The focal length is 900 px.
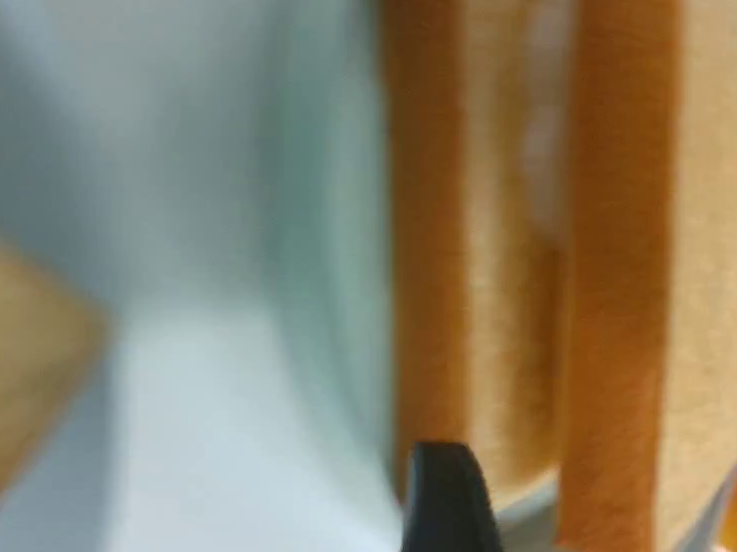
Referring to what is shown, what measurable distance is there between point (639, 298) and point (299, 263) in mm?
56

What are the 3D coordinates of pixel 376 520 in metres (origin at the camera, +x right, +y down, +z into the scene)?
(0.001, 0.047, 0.175)

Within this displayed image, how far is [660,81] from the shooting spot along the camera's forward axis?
14.6 centimetres

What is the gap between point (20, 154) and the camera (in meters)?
0.111

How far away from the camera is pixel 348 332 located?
15.9 cm

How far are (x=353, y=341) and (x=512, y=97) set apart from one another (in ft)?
0.164

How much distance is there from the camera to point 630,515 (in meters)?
0.160

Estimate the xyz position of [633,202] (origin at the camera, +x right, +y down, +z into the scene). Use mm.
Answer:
(43, -12, 151)

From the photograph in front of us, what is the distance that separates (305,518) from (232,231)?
0.179 ft

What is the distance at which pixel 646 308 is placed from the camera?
0.502 feet

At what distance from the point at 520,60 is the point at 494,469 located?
0.236ft

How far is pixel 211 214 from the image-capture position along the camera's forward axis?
136 mm

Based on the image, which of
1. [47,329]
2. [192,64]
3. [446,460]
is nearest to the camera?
[47,329]

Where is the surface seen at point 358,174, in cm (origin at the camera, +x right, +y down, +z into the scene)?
(-0.2, -1.8, 15.7)

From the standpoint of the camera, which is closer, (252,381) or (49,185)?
(49,185)

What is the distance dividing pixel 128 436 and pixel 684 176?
0.314 feet

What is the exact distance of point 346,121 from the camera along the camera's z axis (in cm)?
15.4

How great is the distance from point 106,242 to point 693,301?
99 mm

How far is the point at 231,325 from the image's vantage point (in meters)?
0.141

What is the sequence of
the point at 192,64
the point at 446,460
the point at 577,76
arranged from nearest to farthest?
the point at 446,460 → the point at 192,64 → the point at 577,76

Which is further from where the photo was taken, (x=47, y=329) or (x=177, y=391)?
(x=177, y=391)

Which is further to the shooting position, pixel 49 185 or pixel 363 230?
pixel 363 230

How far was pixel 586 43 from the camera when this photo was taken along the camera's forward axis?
15.2 cm
